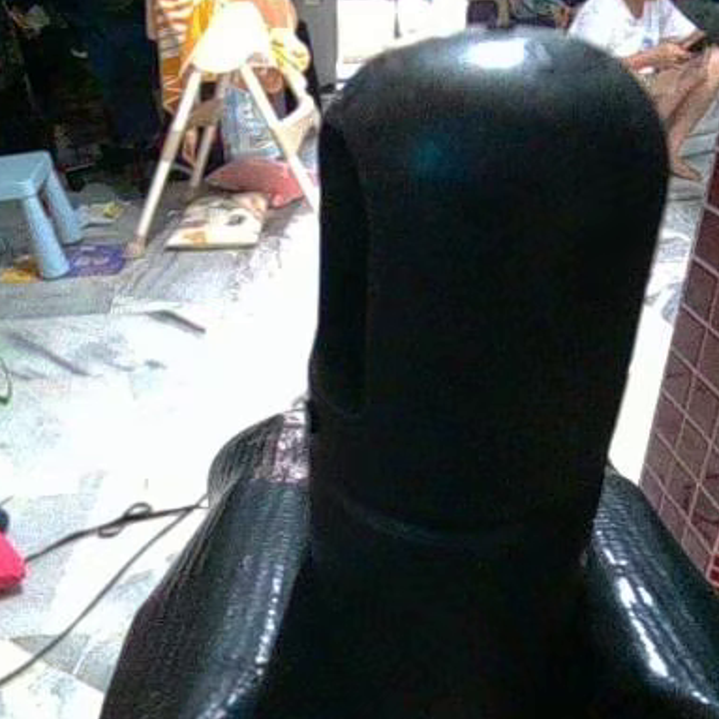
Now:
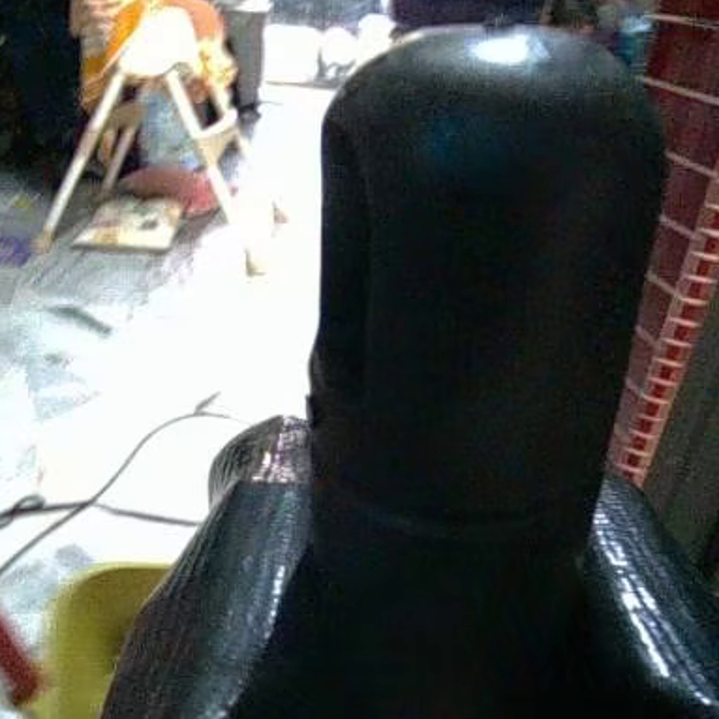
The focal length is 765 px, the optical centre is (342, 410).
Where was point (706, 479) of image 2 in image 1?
out of view
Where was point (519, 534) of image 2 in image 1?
on the gripper
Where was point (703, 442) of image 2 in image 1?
out of view
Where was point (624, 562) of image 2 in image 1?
on the gripper
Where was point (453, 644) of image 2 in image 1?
on the gripper
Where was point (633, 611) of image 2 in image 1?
on the gripper
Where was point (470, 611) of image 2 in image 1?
on the gripper
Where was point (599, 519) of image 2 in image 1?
on the gripper
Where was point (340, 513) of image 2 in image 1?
on the gripper
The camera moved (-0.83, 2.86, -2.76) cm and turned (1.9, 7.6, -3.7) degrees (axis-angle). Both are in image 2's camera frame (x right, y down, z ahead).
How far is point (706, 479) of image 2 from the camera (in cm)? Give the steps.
Same point in image 1: out of view, so can't triangulate
Depth ≈ 74.7 cm
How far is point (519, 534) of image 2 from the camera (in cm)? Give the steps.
Same point in image 1: it moves with the camera, so can't triangulate
Depth ≈ 5.8 cm
